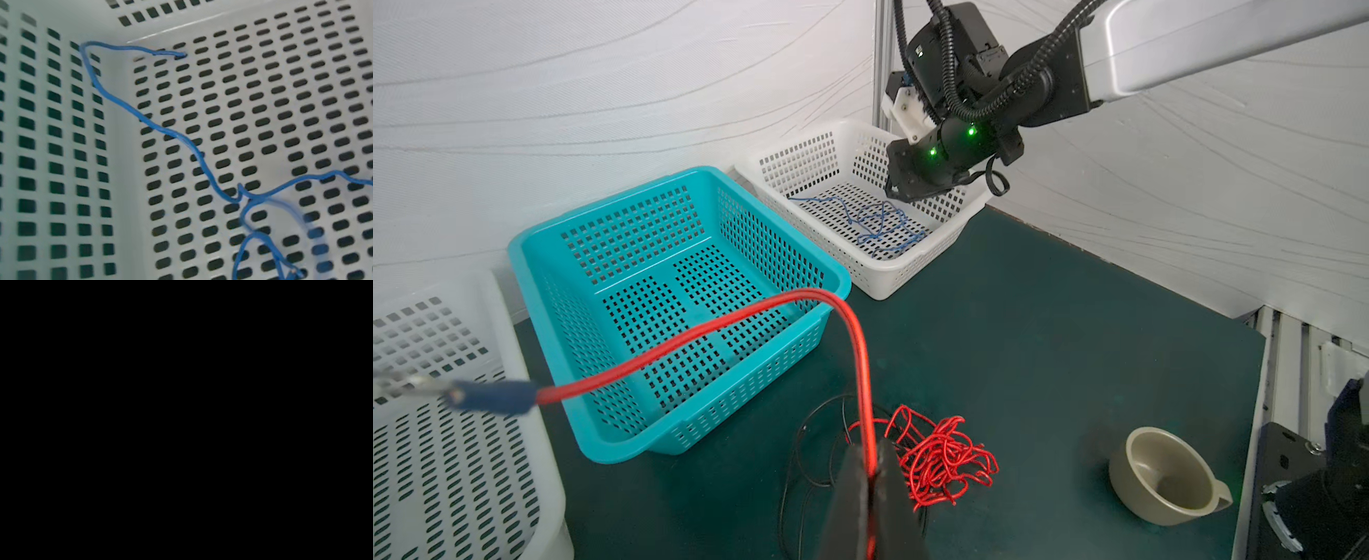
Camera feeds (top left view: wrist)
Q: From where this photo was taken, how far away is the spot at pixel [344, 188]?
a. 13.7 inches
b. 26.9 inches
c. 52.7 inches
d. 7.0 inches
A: d.
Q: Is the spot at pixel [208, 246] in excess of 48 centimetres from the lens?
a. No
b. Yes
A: a.
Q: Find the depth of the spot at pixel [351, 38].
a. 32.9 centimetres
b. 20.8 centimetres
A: b.
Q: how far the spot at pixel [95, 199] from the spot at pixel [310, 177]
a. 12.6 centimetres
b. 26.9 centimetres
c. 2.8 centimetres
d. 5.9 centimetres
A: a.
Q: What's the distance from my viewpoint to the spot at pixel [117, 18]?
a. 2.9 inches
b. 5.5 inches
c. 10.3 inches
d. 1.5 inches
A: c.
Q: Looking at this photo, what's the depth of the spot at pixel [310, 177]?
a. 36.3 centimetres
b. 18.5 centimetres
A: b.
